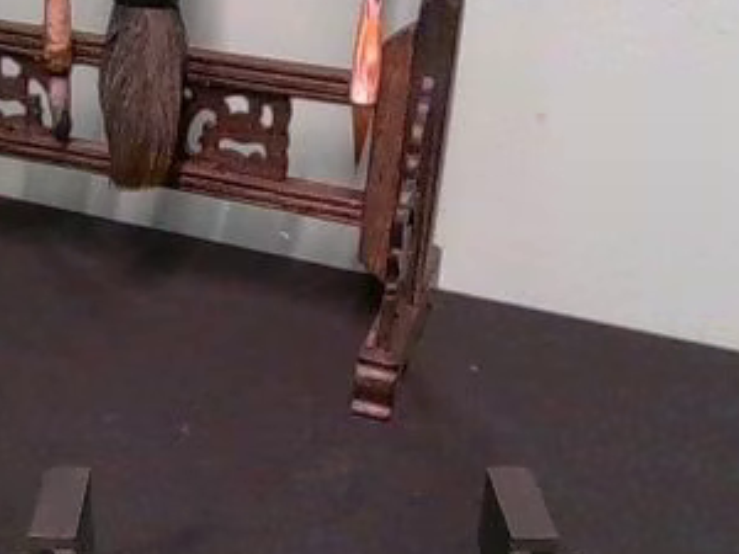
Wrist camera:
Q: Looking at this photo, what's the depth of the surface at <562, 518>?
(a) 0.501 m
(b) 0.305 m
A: b
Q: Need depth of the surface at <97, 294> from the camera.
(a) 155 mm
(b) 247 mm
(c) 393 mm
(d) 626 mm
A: c
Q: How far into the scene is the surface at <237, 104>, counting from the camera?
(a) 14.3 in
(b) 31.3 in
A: a
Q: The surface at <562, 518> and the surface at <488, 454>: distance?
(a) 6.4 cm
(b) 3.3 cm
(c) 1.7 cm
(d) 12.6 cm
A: b
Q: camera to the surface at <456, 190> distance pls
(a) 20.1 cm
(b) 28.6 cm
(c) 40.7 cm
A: c
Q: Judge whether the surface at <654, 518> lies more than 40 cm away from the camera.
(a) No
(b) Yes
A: a
